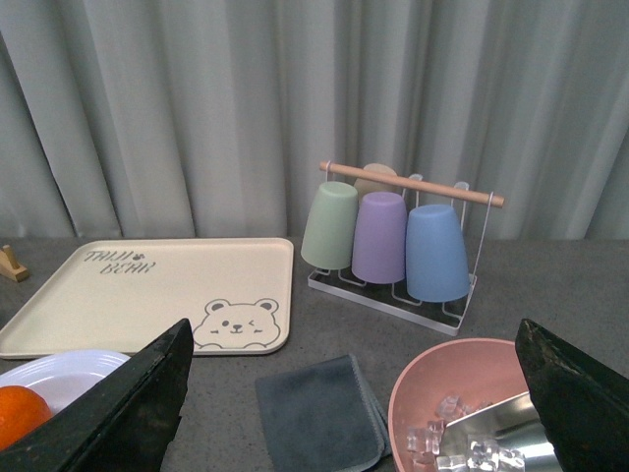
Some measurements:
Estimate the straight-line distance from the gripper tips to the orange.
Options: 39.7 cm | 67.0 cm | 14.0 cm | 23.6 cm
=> 39.7 cm
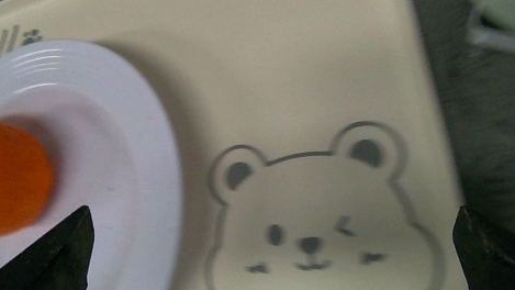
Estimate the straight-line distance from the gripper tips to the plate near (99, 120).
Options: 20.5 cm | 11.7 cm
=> 20.5 cm
